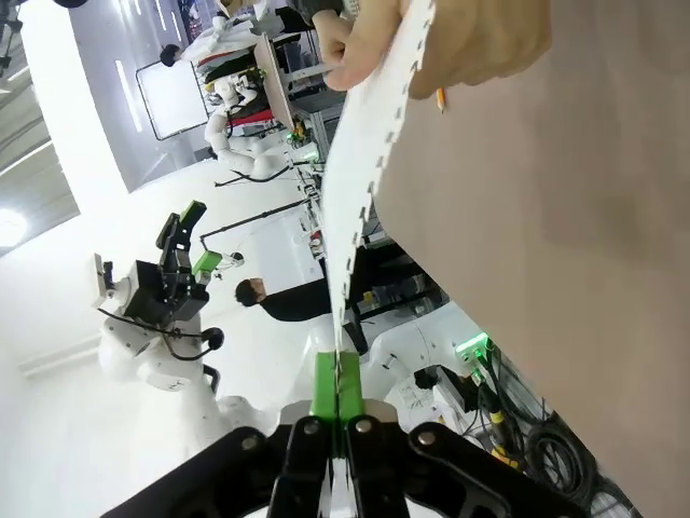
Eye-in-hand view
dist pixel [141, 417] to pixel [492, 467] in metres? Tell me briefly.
Straight-line distance, pixel [141, 417] to pixel [492, 467]: 3.526m.

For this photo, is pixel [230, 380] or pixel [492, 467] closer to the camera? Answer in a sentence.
Of pixel [230, 380] and pixel [492, 467], the one in front from the camera's view is pixel [492, 467].

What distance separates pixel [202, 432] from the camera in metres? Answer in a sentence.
From where the picture was taken, pixel [202, 432] is about 0.686m away.

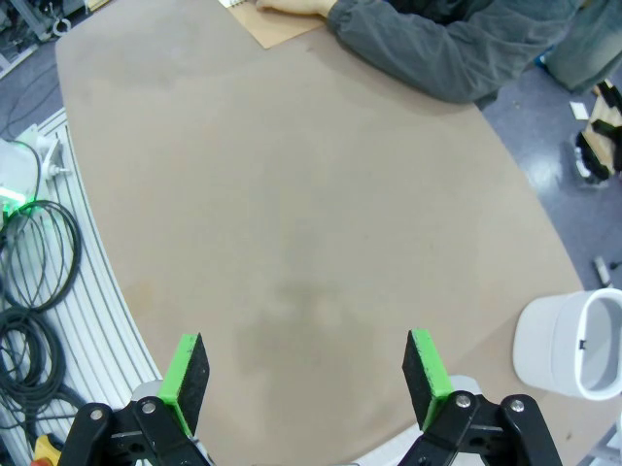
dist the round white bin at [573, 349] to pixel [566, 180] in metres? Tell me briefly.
Straight-line distance, the round white bin at [573, 349] to pixel [566, 180]: 1.601m.

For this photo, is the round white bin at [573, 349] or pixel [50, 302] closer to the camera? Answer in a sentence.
Of the round white bin at [573, 349] and pixel [50, 302], the one in front from the camera's view is the round white bin at [573, 349].

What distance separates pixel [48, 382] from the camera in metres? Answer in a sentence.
From where the picture was taken, pixel [48, 382] is about 0.496m away.

